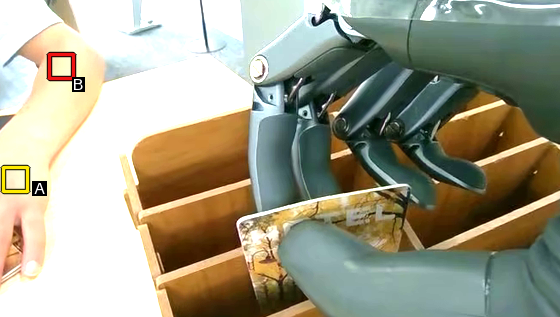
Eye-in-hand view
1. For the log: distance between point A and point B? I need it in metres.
0.153
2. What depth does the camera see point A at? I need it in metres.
0.298
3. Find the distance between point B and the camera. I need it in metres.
0.390
